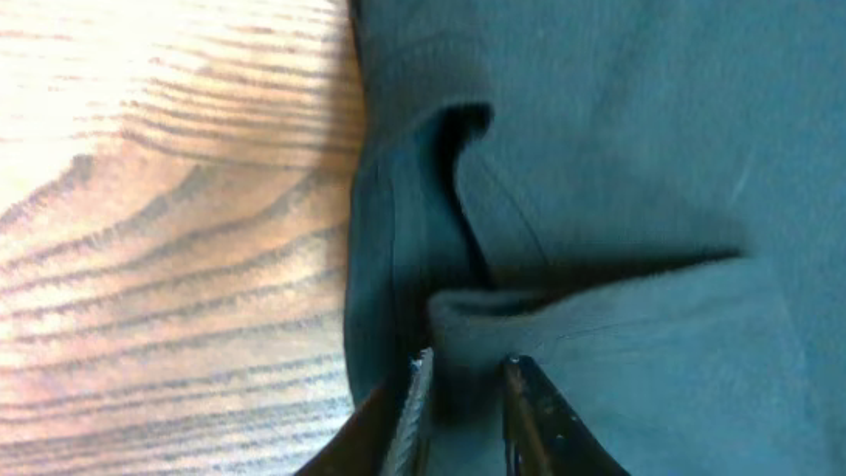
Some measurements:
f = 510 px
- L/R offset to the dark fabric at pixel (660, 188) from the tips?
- About 6.5 cm right.
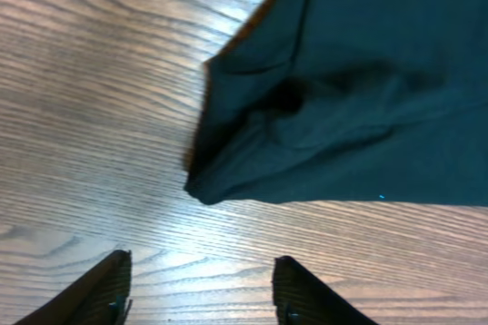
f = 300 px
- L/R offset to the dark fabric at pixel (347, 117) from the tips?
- About 8.2 cm right.
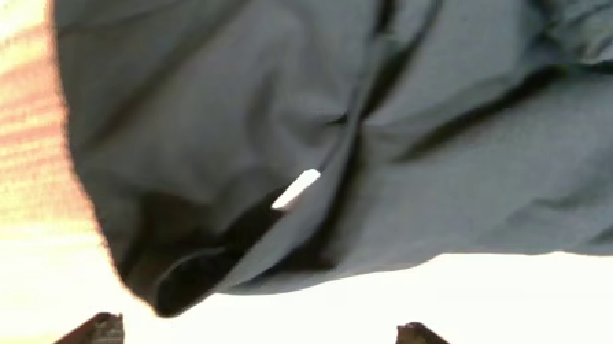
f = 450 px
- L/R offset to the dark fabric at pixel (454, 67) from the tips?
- About 9.6 cm right.
